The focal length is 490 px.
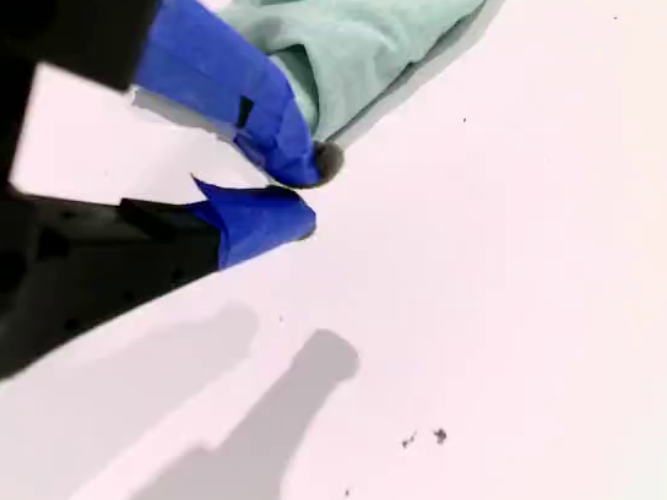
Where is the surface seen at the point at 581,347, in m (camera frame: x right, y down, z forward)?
(0.053, 0.021, 0.103)

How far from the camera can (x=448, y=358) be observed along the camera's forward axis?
4.30 inches

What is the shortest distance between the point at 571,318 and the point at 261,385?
7.4 centimetres

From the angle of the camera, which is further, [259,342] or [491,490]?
[259,342]

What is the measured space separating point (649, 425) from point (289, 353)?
0.077m

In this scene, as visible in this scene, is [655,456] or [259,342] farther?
[259,342]

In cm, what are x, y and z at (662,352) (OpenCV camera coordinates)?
(6.8, 2.1, 9.9)

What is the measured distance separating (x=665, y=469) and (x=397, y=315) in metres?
0.060

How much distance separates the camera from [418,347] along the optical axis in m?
0.113

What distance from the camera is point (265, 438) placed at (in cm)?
10.8

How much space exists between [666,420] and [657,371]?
1.0 centimetres

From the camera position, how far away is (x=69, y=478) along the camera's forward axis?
4.47 inches

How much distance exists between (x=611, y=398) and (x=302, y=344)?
0.069 meters

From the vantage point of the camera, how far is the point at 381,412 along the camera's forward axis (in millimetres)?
105

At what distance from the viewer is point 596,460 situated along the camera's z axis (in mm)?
89

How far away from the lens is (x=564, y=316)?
10.9 centimetres

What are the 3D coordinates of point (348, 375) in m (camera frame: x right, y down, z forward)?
(0.004, 0.029, 0.113)

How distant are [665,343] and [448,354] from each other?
0.044 meters

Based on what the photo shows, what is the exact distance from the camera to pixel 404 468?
0.096 m

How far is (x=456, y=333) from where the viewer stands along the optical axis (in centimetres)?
11.3
